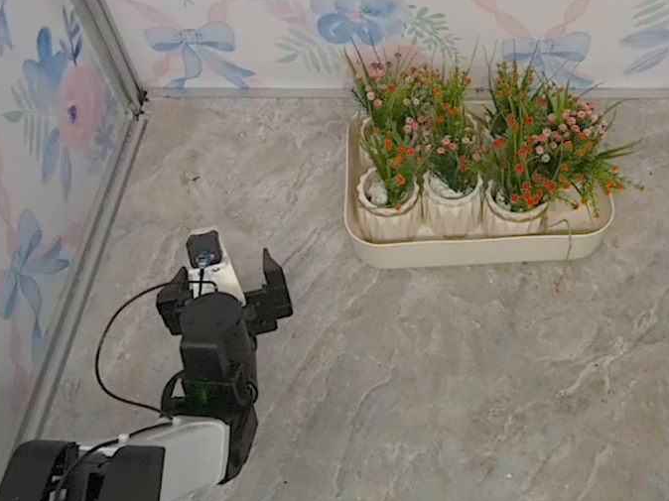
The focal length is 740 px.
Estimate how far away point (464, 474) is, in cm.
85.6
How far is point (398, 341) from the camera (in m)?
0.96
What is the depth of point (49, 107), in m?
1.03
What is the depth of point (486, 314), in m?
0.98
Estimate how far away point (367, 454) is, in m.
0.87
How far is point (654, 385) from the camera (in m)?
0.92
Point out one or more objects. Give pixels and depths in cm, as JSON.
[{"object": "pink gypsophila in white pot", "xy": [387, 91], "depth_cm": 100.1}, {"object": "pink gypsophila pot", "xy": [455, 184], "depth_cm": 103.1}]
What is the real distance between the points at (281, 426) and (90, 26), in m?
0.67
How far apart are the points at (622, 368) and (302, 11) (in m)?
0.70
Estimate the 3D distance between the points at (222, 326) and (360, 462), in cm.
28.1
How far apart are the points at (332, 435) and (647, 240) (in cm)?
50.8
